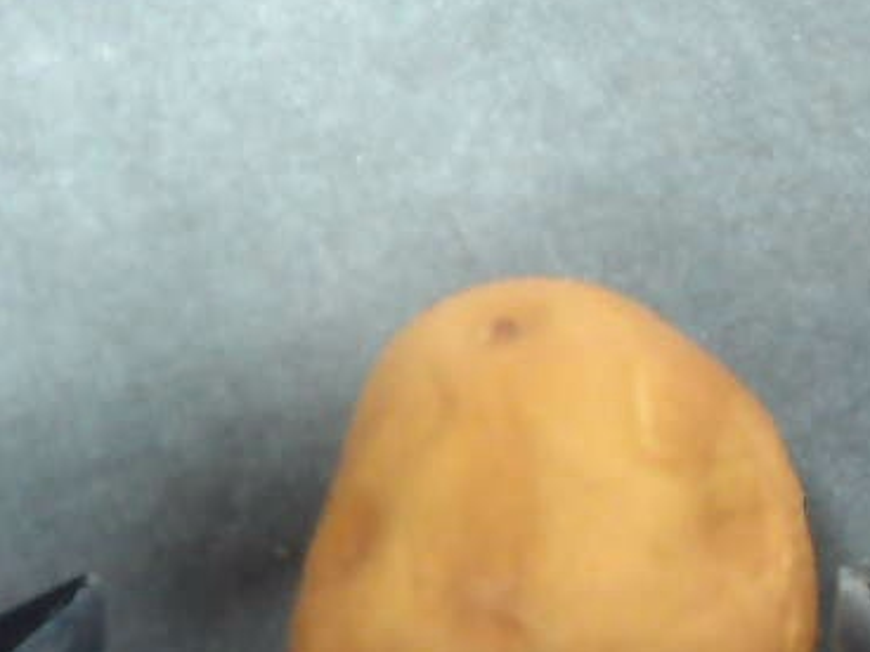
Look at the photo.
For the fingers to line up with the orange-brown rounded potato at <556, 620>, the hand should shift 0.7cm to the right.
